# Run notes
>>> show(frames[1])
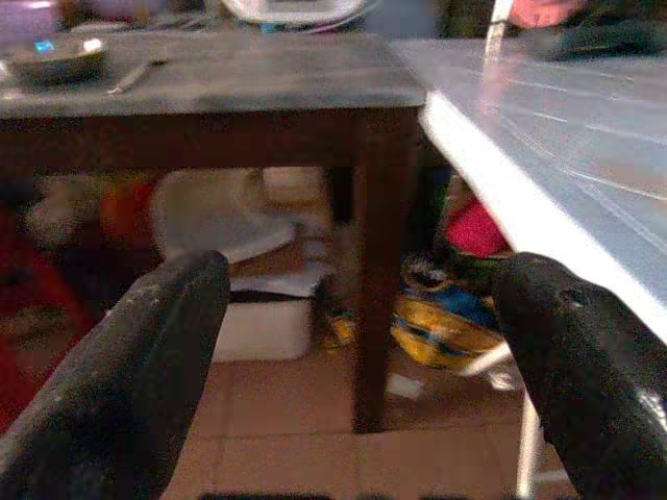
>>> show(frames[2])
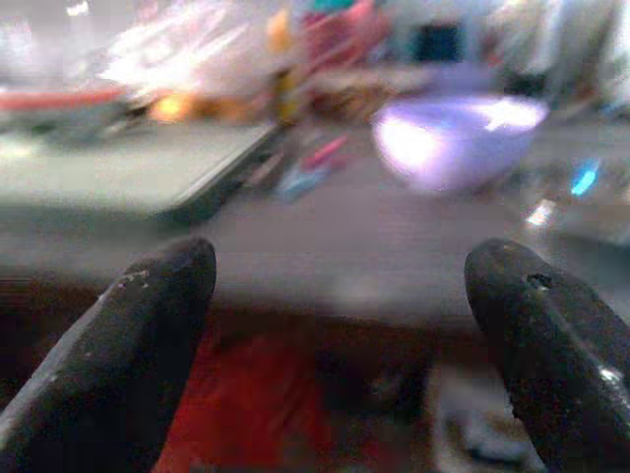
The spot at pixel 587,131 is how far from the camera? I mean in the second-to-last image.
33.7cm
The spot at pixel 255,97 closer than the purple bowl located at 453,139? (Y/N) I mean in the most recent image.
N
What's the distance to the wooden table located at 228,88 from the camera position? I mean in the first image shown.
43.5cm
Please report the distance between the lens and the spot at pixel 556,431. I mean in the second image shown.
6.5cm
